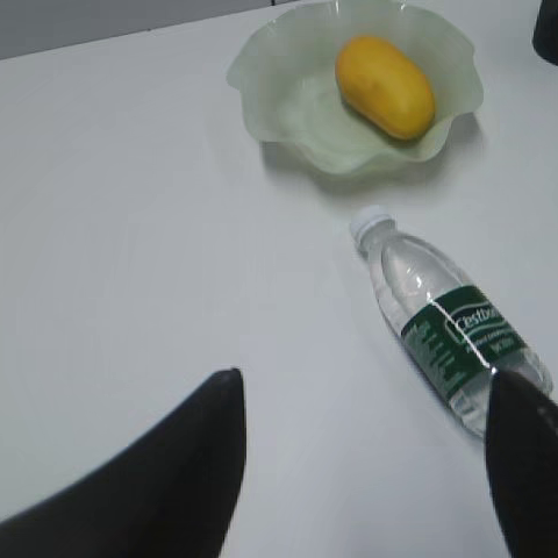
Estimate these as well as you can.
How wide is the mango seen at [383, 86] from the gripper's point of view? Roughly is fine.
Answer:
6 cm or so.
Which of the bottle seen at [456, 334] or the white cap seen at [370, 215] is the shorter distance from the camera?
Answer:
That would be the bottle.
